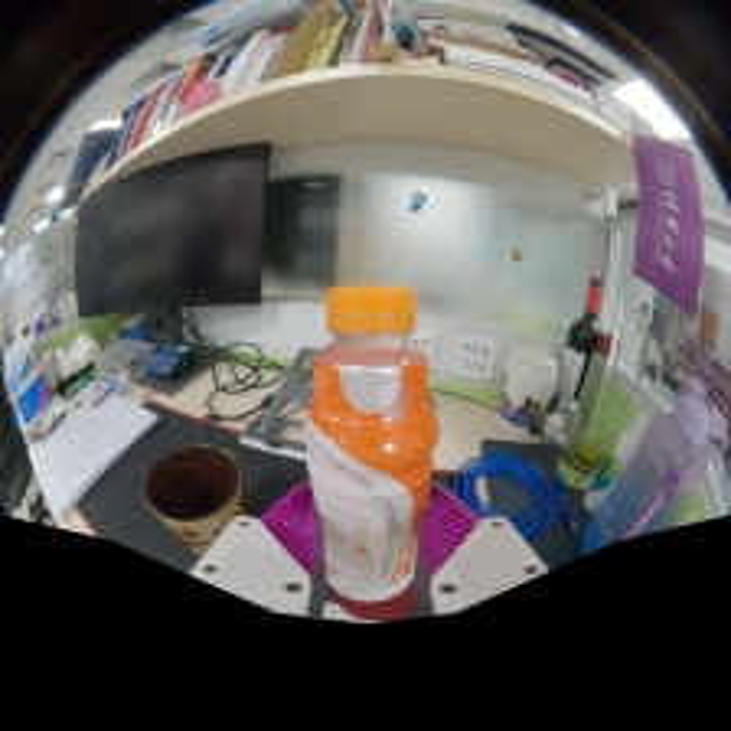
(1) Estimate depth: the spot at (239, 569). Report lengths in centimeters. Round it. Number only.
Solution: 6
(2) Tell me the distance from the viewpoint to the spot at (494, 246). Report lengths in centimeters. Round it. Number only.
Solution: 44
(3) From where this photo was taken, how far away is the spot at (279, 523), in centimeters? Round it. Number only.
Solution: 9
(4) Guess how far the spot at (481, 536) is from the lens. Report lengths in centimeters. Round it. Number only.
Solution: 8
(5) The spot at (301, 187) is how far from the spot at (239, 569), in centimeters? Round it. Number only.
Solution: 57
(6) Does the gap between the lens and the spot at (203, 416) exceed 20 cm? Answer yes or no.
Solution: yes
